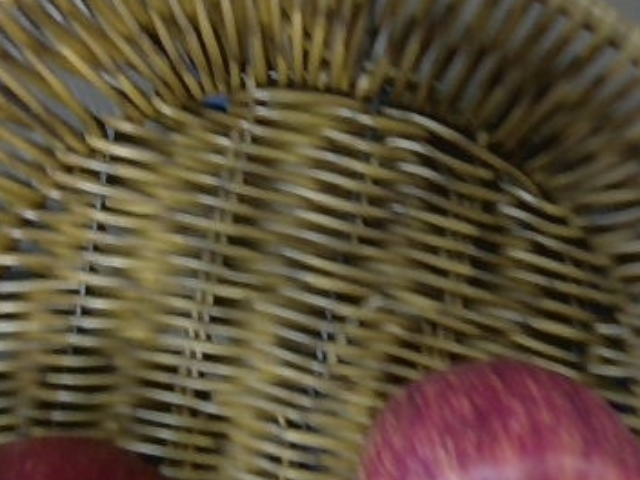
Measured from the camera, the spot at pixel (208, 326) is 220 mm away.
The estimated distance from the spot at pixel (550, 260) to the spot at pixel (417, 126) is 49 mm.
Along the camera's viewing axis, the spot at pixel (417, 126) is 210 mm out.
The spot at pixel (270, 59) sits 205 mm from the camera.
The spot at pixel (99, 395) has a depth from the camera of 224 mm.
